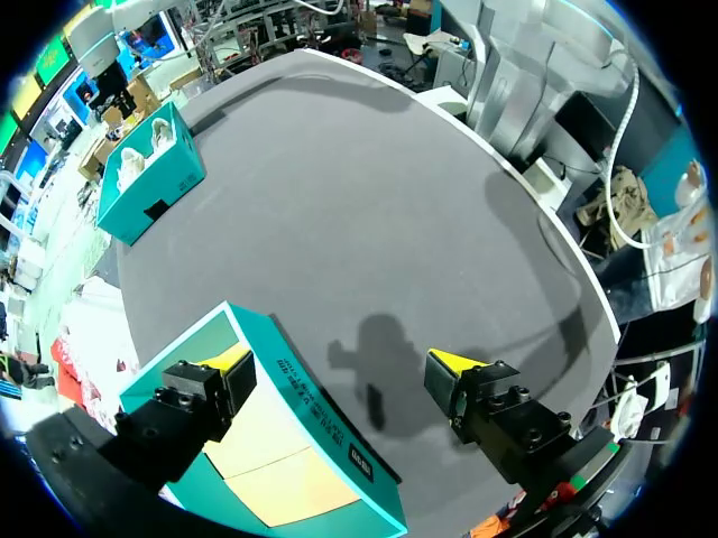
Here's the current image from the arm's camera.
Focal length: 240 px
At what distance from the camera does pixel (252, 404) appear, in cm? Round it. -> 32
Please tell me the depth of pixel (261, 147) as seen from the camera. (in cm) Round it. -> 50
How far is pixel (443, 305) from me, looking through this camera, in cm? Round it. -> 37
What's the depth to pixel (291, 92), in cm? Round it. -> 59
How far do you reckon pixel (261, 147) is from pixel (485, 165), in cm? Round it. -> 54
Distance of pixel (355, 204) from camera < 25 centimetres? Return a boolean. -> false
